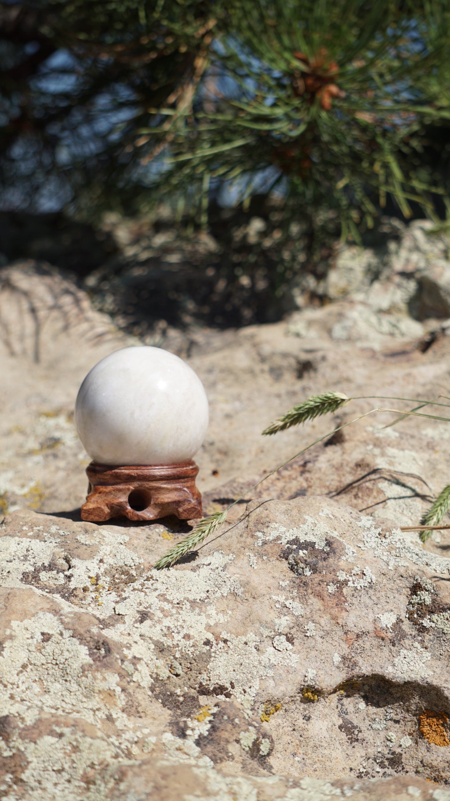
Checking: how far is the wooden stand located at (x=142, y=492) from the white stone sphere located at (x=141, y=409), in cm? 3.8
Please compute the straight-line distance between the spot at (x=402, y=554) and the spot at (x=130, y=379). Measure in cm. 13.1
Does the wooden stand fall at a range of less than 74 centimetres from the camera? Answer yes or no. yes
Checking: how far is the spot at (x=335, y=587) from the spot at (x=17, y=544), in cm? 12.2
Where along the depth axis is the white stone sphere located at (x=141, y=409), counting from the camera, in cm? 33.4
